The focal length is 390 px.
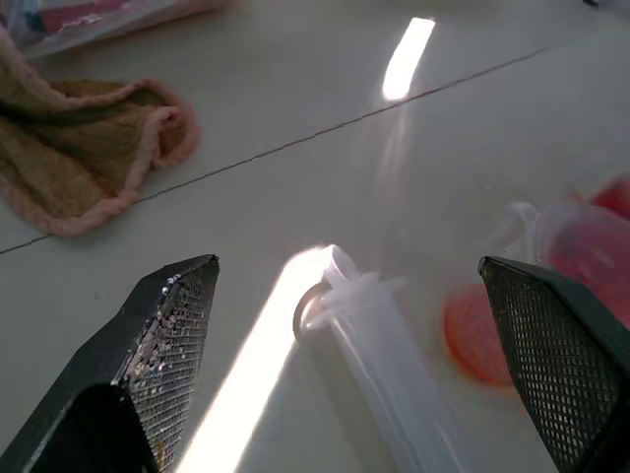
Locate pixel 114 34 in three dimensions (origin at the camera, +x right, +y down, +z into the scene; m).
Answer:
(-0.155, -0.155, 0.293)

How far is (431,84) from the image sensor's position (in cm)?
37.2

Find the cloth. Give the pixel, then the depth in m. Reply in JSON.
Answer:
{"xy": [83, 148], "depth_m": 0.250}

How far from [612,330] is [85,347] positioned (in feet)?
0.284

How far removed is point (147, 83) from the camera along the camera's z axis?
0.875 feet

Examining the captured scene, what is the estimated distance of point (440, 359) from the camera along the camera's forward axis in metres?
0.221

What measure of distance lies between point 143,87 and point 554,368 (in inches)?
11.24

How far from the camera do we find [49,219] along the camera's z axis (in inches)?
8.94

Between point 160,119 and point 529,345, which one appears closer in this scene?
point 529,345

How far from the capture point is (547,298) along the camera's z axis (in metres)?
0.074

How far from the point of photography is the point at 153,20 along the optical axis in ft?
1.008

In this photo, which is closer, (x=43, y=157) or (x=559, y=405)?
(x=559, y=405)

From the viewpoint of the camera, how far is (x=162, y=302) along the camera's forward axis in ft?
0.226

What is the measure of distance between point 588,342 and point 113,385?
7.5cm

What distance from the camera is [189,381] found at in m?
0.078

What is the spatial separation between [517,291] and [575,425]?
28mm

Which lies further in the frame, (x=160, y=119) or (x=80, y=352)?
(x=160, y=119)

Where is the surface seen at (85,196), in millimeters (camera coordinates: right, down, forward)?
(-143, -25, 236)

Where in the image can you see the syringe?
(367,335)
